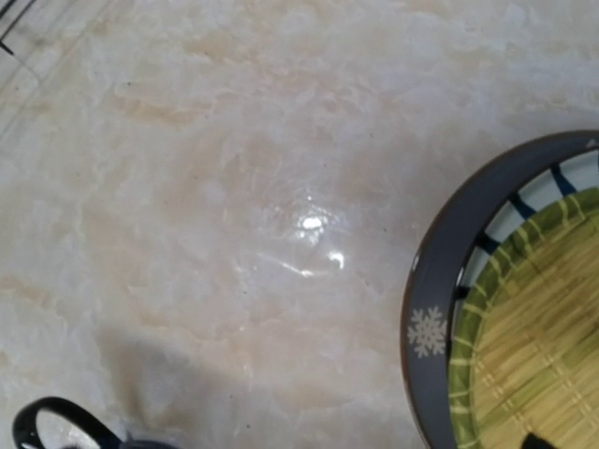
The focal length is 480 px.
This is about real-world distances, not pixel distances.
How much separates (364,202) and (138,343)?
155 mm

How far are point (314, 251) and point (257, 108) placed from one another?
95 mm

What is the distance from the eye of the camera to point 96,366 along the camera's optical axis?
0.273 meters

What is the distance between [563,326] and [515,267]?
37 mm

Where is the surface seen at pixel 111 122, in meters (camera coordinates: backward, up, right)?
(-0.304, 0.069, -0.123)

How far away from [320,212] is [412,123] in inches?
2.93

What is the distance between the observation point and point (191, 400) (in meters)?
0.259

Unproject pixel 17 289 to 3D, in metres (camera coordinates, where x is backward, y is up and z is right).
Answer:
(-0.294, -0.043, -0.187)

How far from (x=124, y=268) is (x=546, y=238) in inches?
9.20

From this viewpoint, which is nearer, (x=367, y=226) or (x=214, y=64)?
(x=367, y=226)

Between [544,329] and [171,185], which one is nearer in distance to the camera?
[544,329]

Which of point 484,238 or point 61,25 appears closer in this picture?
point 484,238

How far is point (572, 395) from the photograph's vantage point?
19.2 centimetres

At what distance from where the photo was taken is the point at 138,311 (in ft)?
0.902

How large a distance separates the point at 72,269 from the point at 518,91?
0.969ft

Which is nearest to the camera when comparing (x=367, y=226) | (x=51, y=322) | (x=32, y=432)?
(x=32, y=432)

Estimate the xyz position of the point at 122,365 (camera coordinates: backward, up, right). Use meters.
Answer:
(-0.270, -0.084, -0.103)

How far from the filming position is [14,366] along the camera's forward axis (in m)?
0.283

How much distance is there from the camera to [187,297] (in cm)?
27.1

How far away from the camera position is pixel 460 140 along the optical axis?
0.261m

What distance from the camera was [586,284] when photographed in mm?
200

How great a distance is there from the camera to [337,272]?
0.259 meters

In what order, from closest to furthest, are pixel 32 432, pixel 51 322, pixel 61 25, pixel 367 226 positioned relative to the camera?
1. pixel 32 432
2. pixel 367 226
3. pixel 51 322
4. pixel 61 25
